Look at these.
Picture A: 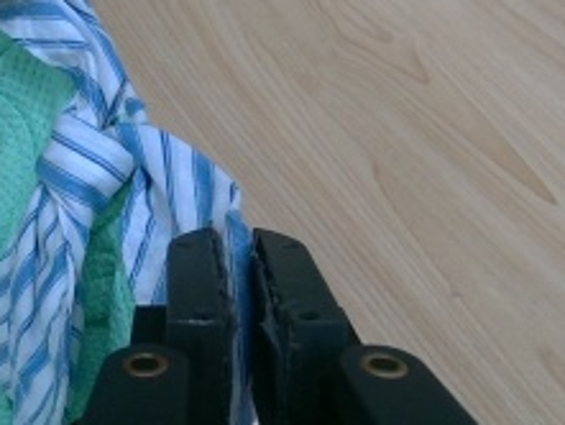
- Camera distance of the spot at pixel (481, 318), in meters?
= 0.215
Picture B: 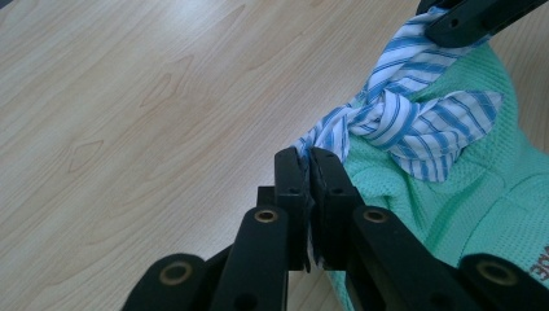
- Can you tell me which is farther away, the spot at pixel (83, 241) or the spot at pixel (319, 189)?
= spot at pixel (83, 241)
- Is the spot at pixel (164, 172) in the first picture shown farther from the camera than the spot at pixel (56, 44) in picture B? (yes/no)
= No.
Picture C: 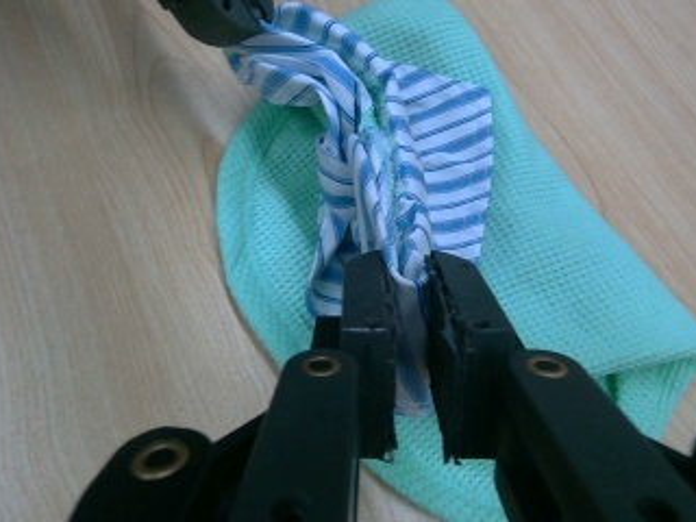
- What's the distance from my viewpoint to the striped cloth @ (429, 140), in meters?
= 0.167
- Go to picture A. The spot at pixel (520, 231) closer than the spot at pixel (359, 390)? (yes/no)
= No.
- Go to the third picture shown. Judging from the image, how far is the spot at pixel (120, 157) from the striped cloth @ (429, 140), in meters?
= 0.108
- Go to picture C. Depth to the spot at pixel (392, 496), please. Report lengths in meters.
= 0.133
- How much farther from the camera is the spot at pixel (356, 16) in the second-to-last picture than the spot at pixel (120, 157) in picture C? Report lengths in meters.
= 0.083
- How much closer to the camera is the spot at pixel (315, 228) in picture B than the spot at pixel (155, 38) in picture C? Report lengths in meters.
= 0.104
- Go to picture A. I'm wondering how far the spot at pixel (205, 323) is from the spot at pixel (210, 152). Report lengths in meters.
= 0.154
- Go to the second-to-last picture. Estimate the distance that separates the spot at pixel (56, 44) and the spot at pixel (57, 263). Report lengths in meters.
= 0.188
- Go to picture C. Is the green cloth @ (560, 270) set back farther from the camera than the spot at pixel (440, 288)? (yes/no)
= Yes.
